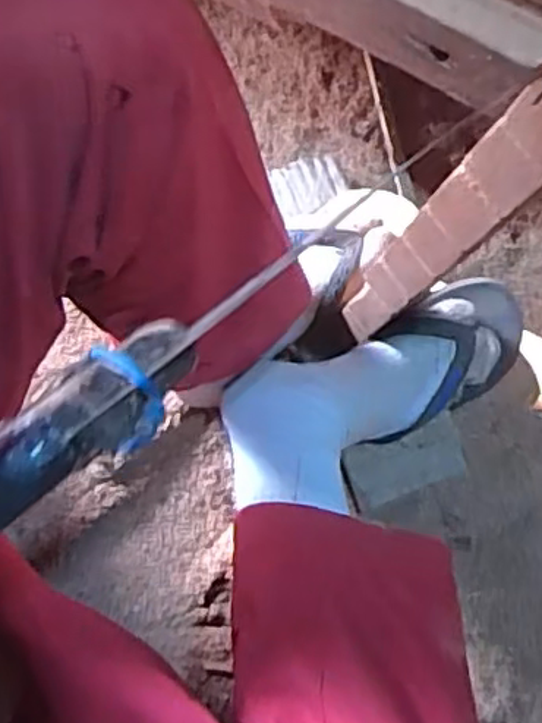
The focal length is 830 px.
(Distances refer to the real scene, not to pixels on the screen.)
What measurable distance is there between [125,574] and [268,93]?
0.53 m

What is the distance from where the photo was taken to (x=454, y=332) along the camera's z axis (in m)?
0.75

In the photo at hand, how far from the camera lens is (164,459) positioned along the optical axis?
2.764 ft

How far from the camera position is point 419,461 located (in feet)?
2.68

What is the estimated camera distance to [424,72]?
2.279ft

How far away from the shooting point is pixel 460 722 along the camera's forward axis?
0.55 metres

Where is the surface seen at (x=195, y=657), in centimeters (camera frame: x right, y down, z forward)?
(-7.3, 28.2, 81.4)

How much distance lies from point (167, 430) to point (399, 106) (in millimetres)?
428

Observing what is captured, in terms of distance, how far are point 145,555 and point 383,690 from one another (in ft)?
1.17

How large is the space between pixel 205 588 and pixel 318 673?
0.988ft

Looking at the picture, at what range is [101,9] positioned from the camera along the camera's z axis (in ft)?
1.17

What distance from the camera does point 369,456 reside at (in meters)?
0.83

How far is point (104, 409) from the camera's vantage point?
0.21 m

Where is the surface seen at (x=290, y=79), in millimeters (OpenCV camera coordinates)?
(21, -308, 888)

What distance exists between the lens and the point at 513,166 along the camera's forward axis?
438 mm

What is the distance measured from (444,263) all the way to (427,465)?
0.983ft

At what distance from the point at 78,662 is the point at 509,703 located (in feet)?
1.59

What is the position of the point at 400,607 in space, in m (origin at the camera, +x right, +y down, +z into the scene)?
(0.088, 0.166, 0.579)
